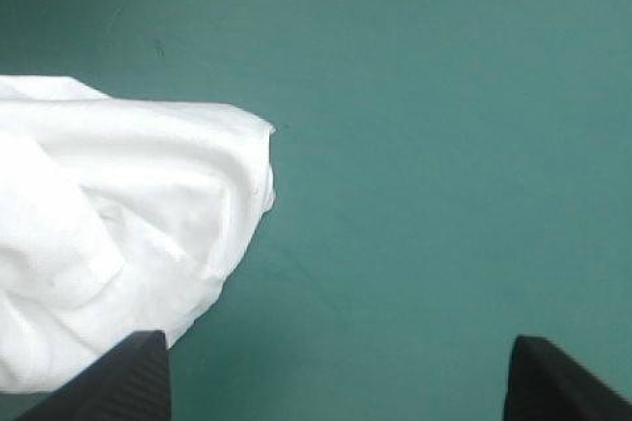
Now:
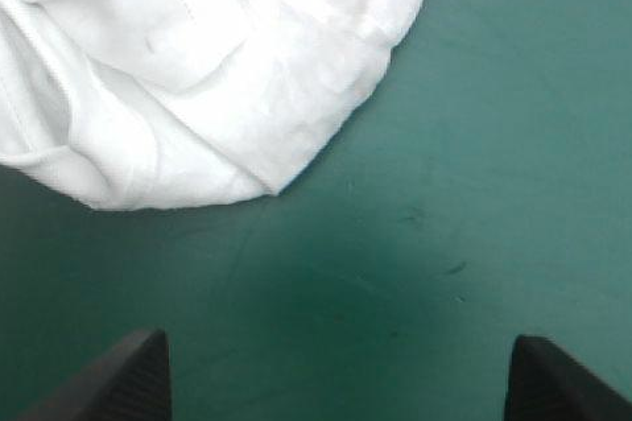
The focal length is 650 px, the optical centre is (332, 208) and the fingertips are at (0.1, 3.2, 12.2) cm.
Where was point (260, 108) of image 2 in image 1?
[127, 320]
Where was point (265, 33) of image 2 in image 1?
[136, 270]
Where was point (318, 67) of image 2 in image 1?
[171, 297]
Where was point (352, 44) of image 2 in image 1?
[195, 284]
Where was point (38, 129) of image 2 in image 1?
out of view
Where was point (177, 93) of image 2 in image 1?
[69, 311]
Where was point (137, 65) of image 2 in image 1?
[42, 295]
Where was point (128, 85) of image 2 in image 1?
[34, 308]
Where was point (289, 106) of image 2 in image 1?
[149, 320]
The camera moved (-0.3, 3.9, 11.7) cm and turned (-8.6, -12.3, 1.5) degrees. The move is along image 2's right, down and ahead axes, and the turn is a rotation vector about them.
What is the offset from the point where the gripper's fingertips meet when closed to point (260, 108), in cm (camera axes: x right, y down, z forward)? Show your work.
In image 1: (127, 320)
Lens distortion: small
Corrected for the turn = (127, 320) rotated by (8.6, 12.3, -1.5) degrees = (276, 222)
Parallax in y = 222 − 108 = 114 px
Pixels from centre = 222 − 208 = 14 px
Depth = (focal length × move down − pixels from centre × move ahead) ÷ parallax = (650 × 3.9 − 14 × 11.7) ÷ 114 = (2535 − 163.8) ÷ 114 = 2371.2 ÷ 114 = 20.8 cm
Right of the camera = (x − centre x) × depth ÷ focal length = (260 − 332) × 20.8 ÷ 650 = -2.3 cm
Down from the camera = (y − centre y) × depth ÷ focal length = (108 − 208) × 20.8 ÷ 650 = -3.2 cm
From the fingertips = (right, down, depth) − fingertips = (-2.3, -3.2, 20.8) − (0.1, 3.2, 12.2) = (-2.4, -6.4, 8.6) cm
Between the fingers? no
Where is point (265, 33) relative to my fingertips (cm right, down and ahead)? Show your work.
In image 1: (136, 270)
Lens distortion: small
Corrected for the turn = (136, 270) rotated by (8.6, 12.3, -1.5) degrees = (282, 174)
Parallax in y = 174 − 33 = 141 px
Pixels from centre = 174 − 208 = -34 px
Depth = (focal length × move down − pixels from centre × move ahead) ÷ parallax = (650 × 3.9 − (-34) × 11.7) ÷ 141 = (2535 − (-397.8)) ÷ 141 = 2932.8 ÷ 141 = 20.8 cm
Right of the camera = (x − centre x) × depth ÷ focal length = (265 − 332) × 20.8 ÷ 650 = -2.1 cm
Down from the camera = (y − centre y) × depth ÷ focal length = (33 − 208) × 20.8 ÷ 650 = -5.6 cm
From the fingertips = (right, down, depth) − fingertips = (-2.1, -5.6, 20.8) − (0.1, 3.2, 12.2) = (-2.2, -8.8, 8.6) cm
Between the fingers? no
